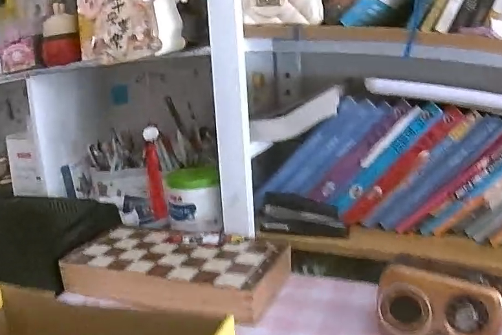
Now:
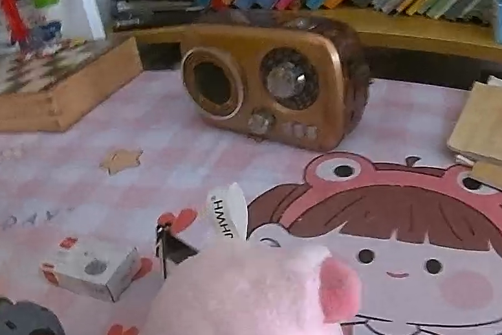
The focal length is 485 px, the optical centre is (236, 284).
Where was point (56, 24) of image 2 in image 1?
[191, 207]
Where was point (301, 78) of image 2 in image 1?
[475, 316]
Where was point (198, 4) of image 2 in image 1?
[339, 220]
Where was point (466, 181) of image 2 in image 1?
out of view
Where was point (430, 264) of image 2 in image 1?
out of view
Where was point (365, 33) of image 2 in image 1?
[472, 263]
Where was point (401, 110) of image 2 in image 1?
out of view
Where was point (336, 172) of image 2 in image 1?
out of view
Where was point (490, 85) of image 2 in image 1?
out of view
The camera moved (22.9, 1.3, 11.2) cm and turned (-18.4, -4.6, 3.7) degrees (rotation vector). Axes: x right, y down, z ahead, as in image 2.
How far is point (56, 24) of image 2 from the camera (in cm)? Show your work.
Same point in image 1: (191, 207)
Lens distortion: too large to triangulate
Estimated depth ~ 58.4 cm
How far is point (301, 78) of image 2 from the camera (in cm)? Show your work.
Same point in image 1: (475, 316)
Lens distortion: too large to triangulate
Estimated depth ~ 29.5 cm
